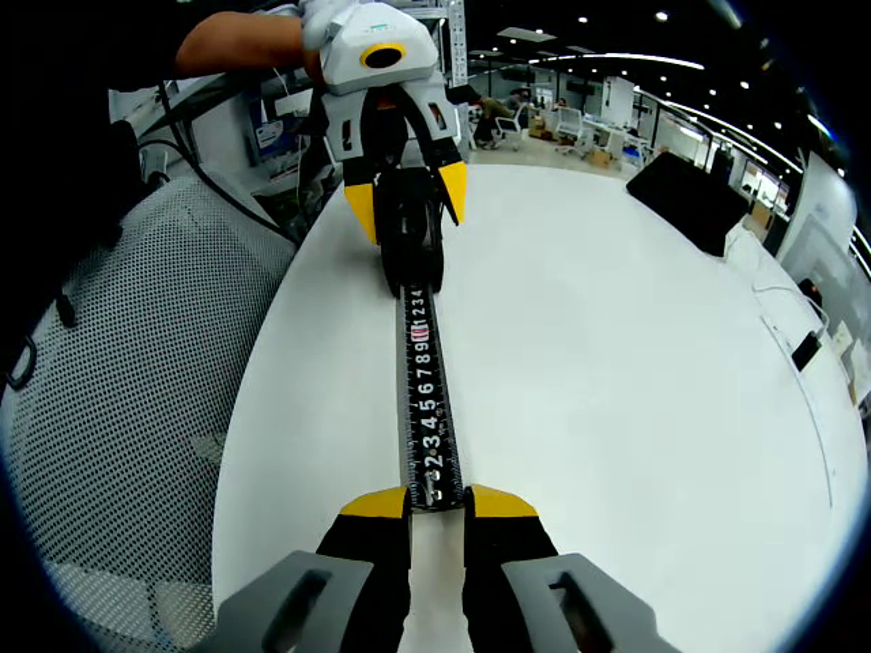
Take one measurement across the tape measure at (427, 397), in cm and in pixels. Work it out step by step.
Physical size ≈ 2.4 cm
Endpoints: (401, 401), (447, 394)
Apparent size = √((447 − 401)² + (401 − 394)²) = 47 px
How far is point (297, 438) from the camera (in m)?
0.14
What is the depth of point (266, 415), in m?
0.15
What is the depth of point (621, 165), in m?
2.89
